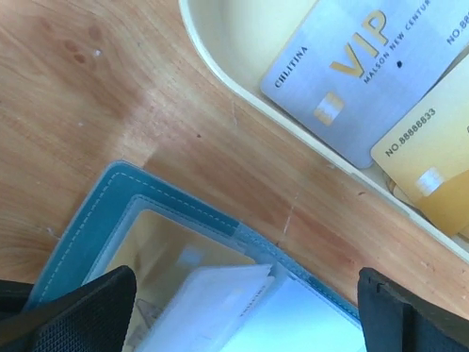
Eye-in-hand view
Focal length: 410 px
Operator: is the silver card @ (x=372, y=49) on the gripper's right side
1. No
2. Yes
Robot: 2
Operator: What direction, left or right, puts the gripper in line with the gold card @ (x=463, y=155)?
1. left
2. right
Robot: 2
